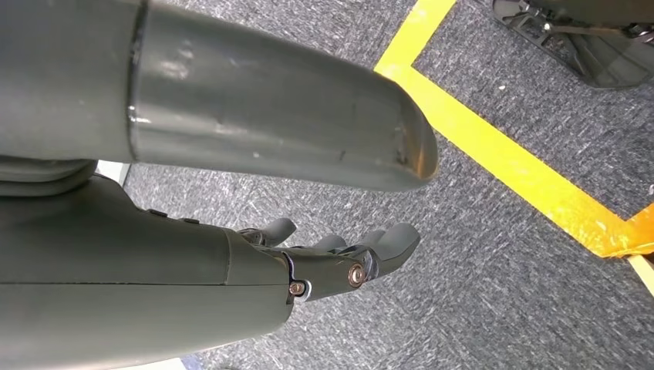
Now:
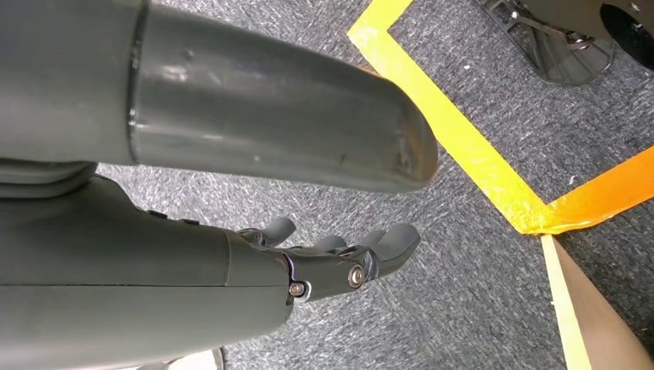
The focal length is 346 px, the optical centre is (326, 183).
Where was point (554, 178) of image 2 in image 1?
[628, 190]
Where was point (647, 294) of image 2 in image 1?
out of view
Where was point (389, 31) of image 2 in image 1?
[414, 65]
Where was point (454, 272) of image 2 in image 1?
[528, 309]
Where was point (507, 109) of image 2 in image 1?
[556, 123]
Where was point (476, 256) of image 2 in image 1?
[551, 288]
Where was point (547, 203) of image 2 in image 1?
[626, 219]
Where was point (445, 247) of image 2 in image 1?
[511, 282]
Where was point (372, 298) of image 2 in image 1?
[437, 349]
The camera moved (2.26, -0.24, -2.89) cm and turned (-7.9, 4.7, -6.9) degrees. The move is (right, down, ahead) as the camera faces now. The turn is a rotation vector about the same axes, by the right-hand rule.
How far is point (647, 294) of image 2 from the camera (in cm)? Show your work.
Match in image 1: out of view, so can't triangulate
Estimated depth ≈ 49.7 cm
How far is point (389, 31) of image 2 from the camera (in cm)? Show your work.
Match in image 1: (414, 65)
Lens distortion: small
With the camera's turn undone = (414, 65) rotated by (7.9, -4.7, 6.9) degrees = (405, 22)
Parallax in x = 405 - 389 = 16 px
Pixels from centre = 405 - 326 = 79 px
Depth = (focal length · move right - pixels from centre · move ahead) / parallax = (346 · 2.26 - 79 · (-2.89)) / 16 = (781.96 - (-228.31)) / 16 = 1010.27 / 16 = 63.1 cm
